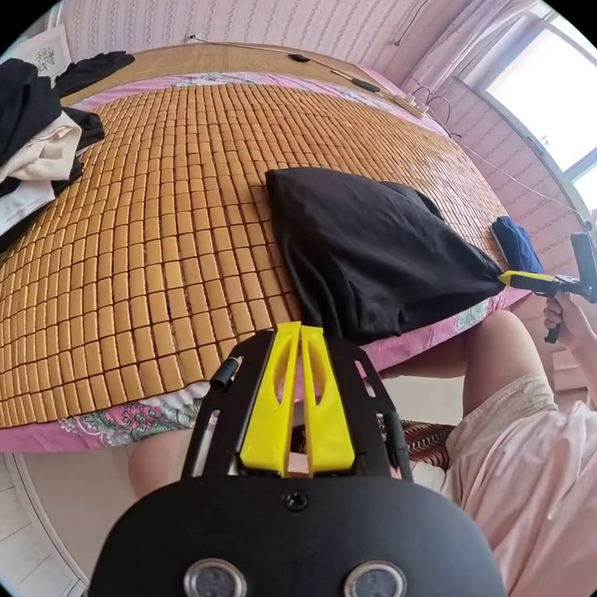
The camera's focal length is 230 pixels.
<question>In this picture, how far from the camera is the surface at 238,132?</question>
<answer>16 in.</answer>
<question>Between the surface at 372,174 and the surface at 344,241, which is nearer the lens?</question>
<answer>The surface at 344,241.</answer>
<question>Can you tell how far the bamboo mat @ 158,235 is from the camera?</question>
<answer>11 in.</answer>
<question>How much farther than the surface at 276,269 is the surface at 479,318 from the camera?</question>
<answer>6 in.</answer>
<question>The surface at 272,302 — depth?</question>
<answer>12 in.</answer>
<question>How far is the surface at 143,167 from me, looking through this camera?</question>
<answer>13 in.</answer>
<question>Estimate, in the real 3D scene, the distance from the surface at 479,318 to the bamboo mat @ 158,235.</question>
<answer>28 in.</answer>
